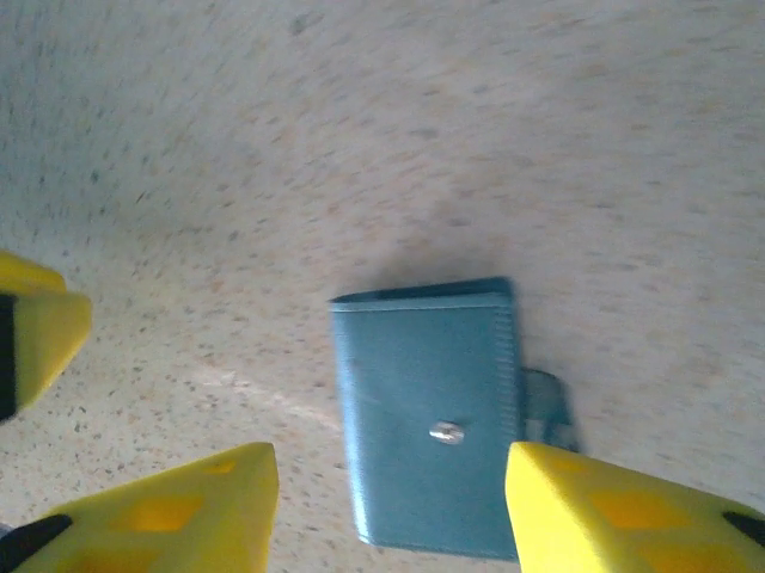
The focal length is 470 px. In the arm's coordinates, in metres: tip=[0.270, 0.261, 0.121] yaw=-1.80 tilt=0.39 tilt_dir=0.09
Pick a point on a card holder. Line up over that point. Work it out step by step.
Card holder: at (432, 418)
Where the gripper would land: (418, 362)
Offset right in the picture ≈ 0.004 m
Offset up in the picture ≈ -0.023 m
Picture right, in the arm's axes = (cos(yaw), sin(yaw)) = (cos(-1.80), sin(-1.80)) = (-0.227, -0.974)
Picture up, in the arm's axes = (-sin(yaw), cos(yaw)) = (0.974, -0.227)
Move = offset right × picture right + offset up × picture up = 0.004 × (-0.227, -0.974) + (-0.023) × (0.974, -0.227) = (-0.023, 0.001) m
Goal = tip + move = (0.270, 0.261) + (-0.023, 0.001) = (0.247, 0.262) m
Distance to move = √((-0.023)² + 0.001²) = 0.023 m
Lined up before moving (within 0.02 m)? 0.023 ≥ 0.02, so no
